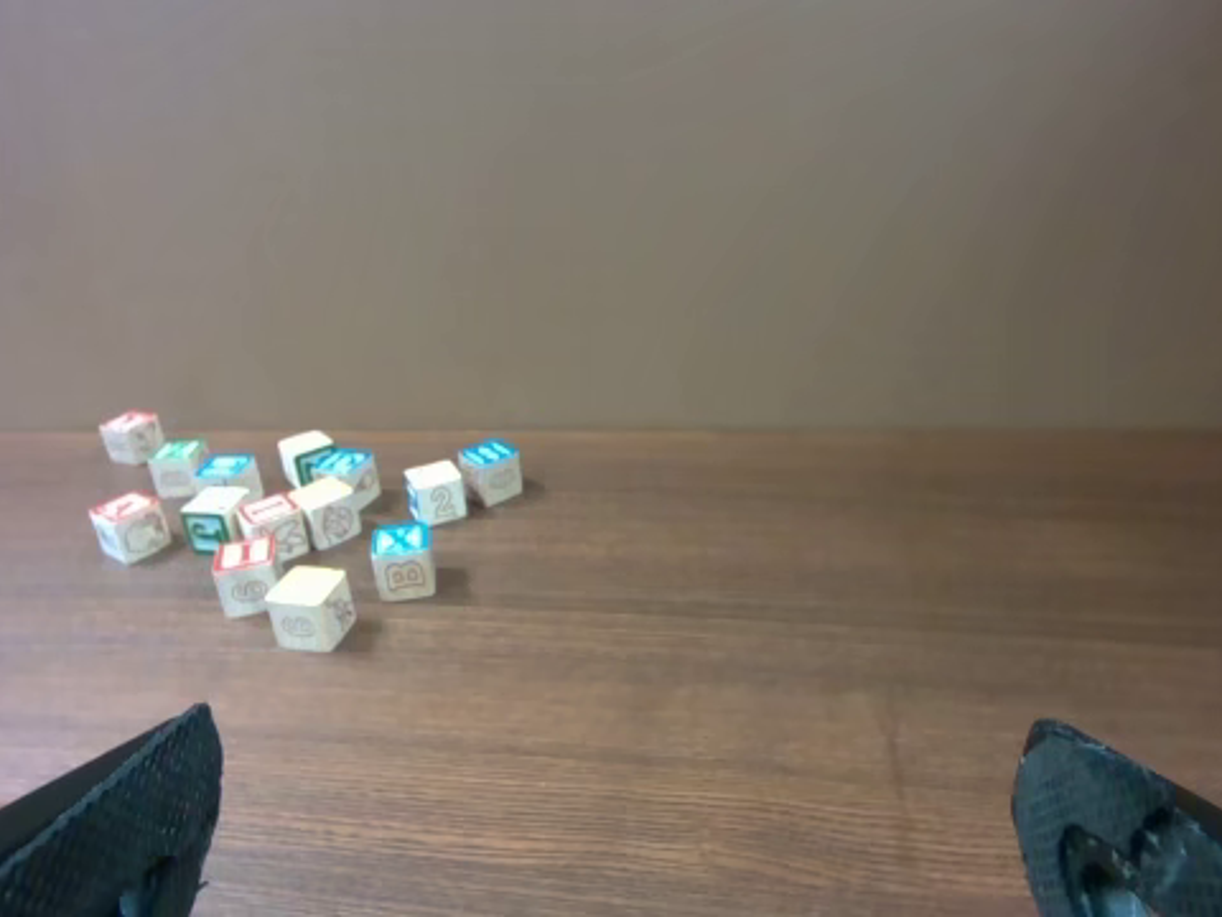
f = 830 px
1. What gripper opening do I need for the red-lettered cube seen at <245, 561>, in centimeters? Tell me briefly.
Looks like 3.3 cm.
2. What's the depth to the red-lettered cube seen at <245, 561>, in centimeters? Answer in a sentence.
I'd estimate 43.6 cm.
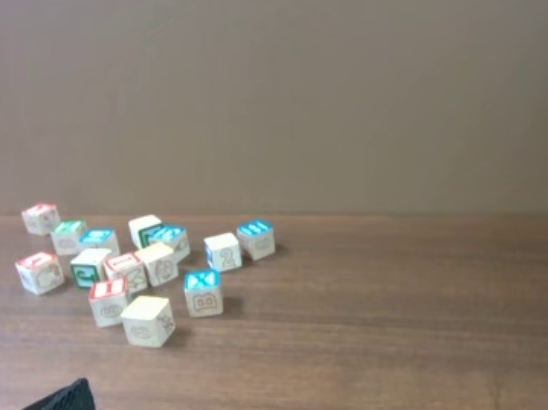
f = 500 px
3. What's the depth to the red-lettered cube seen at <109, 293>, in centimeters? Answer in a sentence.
I'd estimate 43.6 cm.
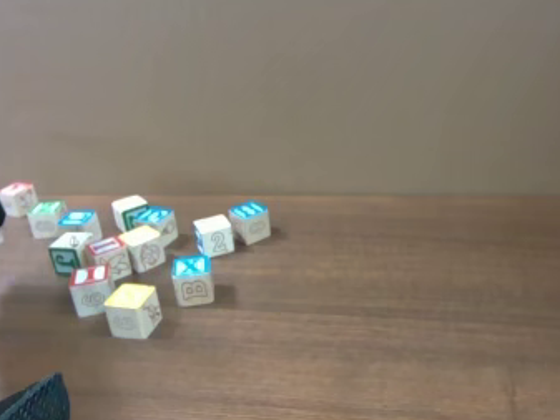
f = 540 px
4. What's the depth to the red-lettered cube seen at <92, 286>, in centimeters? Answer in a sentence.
I'd estimate 43.2 cm.
